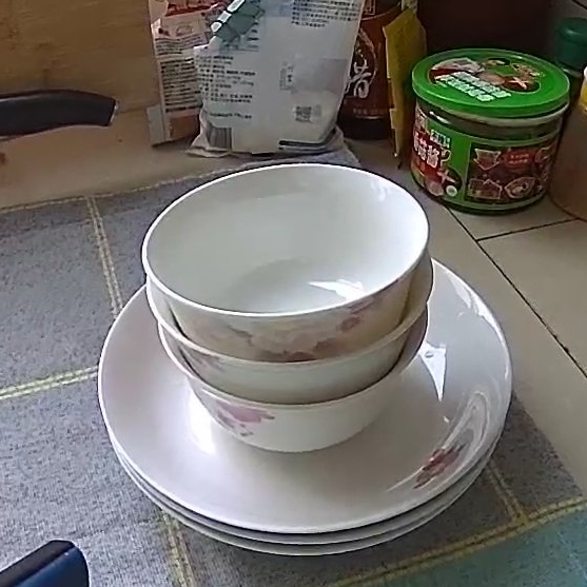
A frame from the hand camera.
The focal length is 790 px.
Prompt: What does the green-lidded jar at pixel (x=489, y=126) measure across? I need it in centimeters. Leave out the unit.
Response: 9.5

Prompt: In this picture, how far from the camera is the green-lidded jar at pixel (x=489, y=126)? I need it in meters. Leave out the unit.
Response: 0.458

